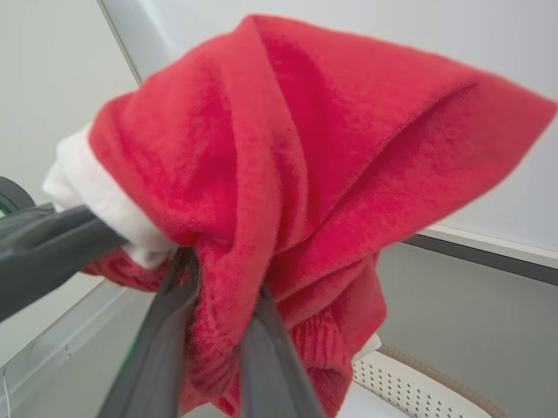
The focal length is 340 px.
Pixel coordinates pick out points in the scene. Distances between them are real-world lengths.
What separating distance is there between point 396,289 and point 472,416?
31.9 cm

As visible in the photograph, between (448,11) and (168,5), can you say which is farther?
(168,5)

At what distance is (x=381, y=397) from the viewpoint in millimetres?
500

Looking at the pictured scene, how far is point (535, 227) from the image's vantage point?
23.68 inches

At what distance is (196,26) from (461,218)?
0.711 meters

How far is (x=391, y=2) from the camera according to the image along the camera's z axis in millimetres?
516

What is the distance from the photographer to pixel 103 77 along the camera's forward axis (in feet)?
2.233

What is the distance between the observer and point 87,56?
0.650 metres

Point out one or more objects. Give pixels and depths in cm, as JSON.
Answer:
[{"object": "basket", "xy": [397, 387], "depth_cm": 47.3}]

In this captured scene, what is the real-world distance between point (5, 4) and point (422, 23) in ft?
2.305

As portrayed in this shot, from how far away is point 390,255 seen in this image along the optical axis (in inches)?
31.10

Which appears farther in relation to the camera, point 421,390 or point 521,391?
point 521,391

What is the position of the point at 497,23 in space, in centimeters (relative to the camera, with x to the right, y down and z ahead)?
(27.1, -23.3, 46.1)

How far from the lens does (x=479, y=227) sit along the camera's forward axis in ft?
2.195

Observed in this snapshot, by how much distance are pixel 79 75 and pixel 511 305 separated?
36.71 inches

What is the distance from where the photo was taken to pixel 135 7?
0.863 metres

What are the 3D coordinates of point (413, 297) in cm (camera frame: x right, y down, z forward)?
(25.8, 17.3, 69.1)

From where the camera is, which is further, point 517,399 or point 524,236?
point 524,236
